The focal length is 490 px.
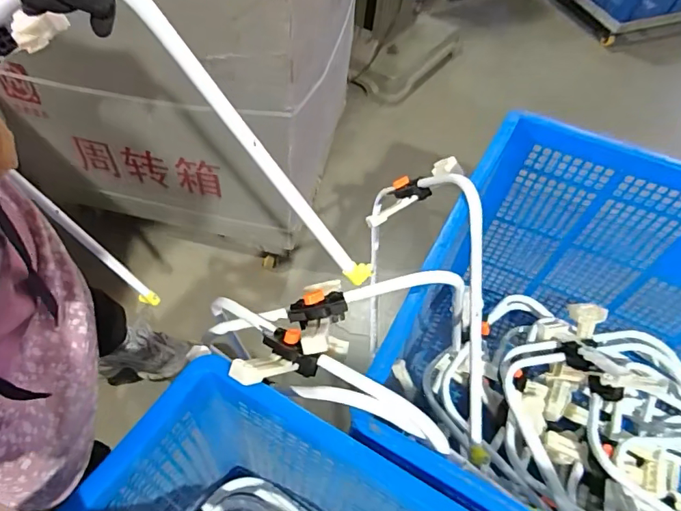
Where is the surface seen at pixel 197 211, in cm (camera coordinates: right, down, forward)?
(-39.1, -12.0, 130.4)

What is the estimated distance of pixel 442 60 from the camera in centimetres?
225.5

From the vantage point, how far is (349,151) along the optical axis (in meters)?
2.01

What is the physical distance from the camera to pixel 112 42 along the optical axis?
906mm

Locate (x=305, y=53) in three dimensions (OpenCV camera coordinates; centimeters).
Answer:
(-6.9, -37.1, 92.2)

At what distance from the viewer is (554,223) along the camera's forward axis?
1080mm

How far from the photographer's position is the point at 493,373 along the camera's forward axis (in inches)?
43.68

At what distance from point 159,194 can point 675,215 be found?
1122mm

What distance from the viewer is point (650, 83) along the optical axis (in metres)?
2.29

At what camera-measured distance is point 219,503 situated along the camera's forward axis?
0.85 metres

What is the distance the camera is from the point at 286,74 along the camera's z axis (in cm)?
92.6

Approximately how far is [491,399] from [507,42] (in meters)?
1.94

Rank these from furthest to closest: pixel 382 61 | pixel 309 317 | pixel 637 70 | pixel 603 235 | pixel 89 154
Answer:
pixel 637 70, pixel 382 61, pixel 89 154, pixel 603 235, pixel 309 317

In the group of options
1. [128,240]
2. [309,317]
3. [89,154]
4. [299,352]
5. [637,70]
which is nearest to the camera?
[299,352]

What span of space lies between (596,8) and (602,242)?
187.0 centimetres

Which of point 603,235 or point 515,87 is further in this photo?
point 515,87

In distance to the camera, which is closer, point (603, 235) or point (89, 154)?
point (603, 235)

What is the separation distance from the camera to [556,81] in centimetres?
244.5

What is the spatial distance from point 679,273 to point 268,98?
875 millimetres

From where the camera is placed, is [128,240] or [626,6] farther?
[626,6]

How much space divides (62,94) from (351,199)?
3.070ft

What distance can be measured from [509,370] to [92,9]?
3.135ft

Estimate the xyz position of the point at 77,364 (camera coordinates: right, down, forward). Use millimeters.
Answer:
(-395, 164, 685)
